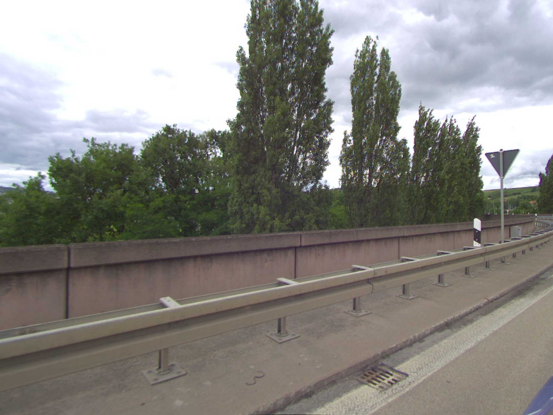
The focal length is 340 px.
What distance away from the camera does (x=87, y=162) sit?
23696 mm

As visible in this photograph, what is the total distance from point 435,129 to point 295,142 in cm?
2376

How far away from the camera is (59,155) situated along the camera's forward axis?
22004 mm

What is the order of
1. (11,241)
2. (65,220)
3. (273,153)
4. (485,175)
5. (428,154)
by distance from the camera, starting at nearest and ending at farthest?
(273,153) → (11,241) → (65,220) → (428,154) → (485,175)

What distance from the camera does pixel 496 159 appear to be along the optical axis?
9197mm

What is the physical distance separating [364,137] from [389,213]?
249 inches

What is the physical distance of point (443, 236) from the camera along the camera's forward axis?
339 inches

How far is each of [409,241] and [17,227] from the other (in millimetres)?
21744

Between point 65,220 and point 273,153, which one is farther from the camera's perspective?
point 65,220

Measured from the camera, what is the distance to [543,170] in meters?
73.3

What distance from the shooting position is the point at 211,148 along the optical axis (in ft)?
102

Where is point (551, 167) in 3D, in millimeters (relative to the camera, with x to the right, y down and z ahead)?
(60243, -8402, 72824)

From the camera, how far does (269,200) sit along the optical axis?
678 inches

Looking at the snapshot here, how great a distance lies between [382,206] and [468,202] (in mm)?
23924

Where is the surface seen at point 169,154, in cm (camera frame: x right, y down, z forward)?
(-814, -391, 2643)

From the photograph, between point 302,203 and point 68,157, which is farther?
point 68,157

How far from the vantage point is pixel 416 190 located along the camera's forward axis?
3524cm

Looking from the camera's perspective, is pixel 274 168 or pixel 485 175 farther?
pixel 485 175

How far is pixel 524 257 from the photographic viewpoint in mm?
9766

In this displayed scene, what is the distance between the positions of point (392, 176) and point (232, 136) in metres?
13.9

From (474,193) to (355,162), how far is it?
33249mm

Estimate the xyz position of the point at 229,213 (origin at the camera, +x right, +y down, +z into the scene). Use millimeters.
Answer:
(-2653, 314, 19642)

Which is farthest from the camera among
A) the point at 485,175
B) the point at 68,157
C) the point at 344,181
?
the point at 485,175
